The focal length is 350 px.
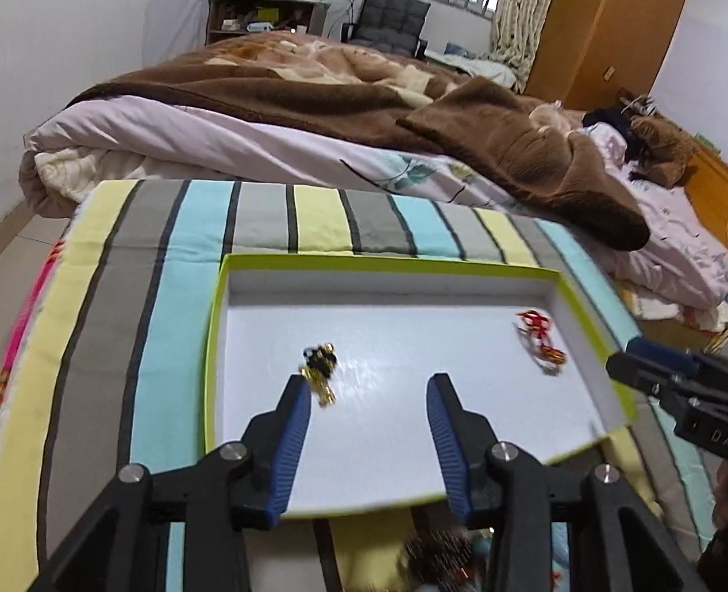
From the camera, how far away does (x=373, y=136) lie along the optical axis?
579 millimetres

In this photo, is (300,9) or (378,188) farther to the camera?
(300,9)

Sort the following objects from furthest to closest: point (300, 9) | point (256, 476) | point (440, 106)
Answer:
1. point (300, 9)
2. point (440, 106)
3. point (256, 476)

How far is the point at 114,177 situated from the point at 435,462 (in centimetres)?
56.3

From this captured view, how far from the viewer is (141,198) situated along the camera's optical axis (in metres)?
0.267

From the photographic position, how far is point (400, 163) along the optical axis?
1.653 ft

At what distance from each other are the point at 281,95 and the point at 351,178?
26.2 cm

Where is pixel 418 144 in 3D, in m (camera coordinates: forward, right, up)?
(0.566, 0.094, 0.261)

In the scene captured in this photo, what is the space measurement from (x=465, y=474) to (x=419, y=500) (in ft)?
0.263

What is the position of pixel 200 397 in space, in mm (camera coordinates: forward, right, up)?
(175, -91, -56)

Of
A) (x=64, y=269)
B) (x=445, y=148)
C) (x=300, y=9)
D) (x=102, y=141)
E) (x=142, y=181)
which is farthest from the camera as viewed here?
(x=300, y=9)

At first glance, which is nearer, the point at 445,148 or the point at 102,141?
the point at 102,141

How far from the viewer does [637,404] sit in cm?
24.2

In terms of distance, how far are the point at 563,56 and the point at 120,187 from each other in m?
2.300

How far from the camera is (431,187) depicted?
1.686 feet

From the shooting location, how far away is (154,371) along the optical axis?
0.579 ft

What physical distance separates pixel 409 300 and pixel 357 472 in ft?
0.435

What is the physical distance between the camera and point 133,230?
23.9 cm

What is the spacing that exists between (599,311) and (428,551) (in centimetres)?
31.0

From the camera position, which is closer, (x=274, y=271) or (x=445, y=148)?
(x=274, y=271)

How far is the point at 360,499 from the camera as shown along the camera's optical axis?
15.9 centimetres

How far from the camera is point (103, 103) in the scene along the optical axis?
15.75 inches

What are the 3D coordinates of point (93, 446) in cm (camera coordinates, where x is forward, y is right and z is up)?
(13.5, -14.4, -8.1)
